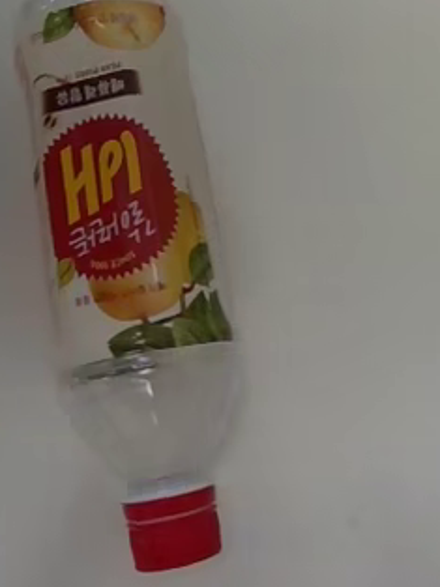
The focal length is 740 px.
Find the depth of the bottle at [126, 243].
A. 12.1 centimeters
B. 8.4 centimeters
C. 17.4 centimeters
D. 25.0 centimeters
D
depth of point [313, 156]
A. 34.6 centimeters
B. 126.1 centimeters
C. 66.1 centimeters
A
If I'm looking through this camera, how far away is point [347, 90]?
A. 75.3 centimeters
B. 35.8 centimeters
B
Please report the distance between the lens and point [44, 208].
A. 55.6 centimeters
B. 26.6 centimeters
B
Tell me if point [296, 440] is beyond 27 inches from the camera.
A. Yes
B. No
B
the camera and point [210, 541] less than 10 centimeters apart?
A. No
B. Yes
A
